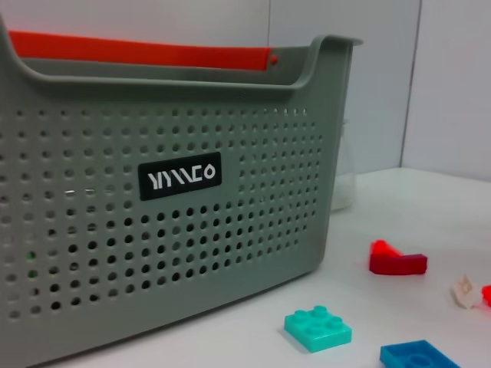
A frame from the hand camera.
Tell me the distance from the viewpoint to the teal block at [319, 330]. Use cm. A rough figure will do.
29 cm
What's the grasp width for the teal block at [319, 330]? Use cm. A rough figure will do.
3 cm
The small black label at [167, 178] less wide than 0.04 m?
yep
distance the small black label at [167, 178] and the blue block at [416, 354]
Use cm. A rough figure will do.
18 cm
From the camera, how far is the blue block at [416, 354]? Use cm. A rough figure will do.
27 cm
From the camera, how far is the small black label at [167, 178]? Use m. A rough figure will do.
0.28 m
